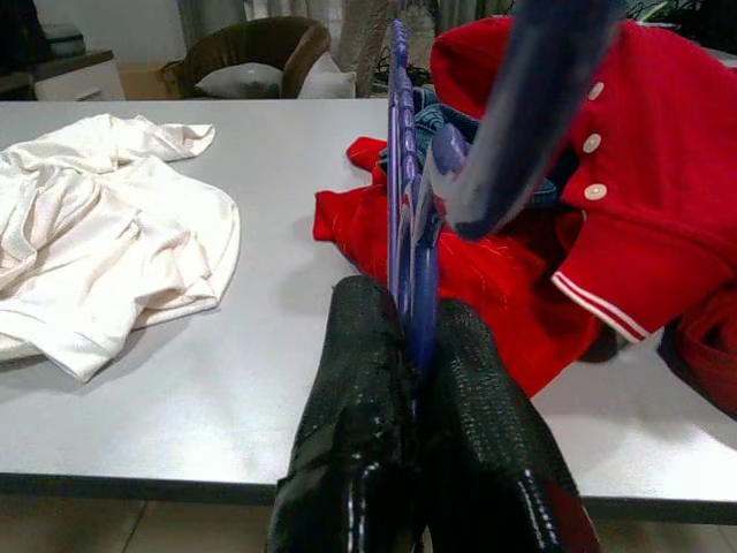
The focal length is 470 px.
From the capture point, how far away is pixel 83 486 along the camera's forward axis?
7.98 inches

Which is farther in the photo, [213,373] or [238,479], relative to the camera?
[213,373]

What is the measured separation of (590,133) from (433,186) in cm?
22.3

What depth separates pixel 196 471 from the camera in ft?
0.66

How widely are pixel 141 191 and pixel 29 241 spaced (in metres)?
0.12

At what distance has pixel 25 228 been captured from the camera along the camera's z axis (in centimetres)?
30.9

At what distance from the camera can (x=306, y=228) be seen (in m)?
0.38

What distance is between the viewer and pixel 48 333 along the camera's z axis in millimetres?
248

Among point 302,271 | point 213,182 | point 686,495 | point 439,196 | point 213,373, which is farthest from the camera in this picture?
point 213,182

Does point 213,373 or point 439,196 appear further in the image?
point 213,373

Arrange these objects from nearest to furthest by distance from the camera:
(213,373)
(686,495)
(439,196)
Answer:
(439,196) → (686,495) → (213,373)

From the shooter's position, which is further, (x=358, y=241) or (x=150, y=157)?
(x=150, y=157)

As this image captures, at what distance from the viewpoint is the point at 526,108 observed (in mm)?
45

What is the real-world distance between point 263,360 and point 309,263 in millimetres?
95

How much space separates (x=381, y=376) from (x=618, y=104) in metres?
0.25

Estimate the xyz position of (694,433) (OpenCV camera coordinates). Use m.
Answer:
(0.145, 0.072, 0.205)

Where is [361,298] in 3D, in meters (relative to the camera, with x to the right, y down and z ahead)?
(-0.001, 0.005, 0.079)

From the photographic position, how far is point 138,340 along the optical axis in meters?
0.27

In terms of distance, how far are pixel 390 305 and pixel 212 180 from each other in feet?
1.43

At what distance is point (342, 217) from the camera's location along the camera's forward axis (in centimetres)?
34.0

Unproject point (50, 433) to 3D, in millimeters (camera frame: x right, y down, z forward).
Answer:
(-149, 76, 219)

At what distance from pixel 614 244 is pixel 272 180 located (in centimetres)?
33.9

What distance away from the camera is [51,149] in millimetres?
485
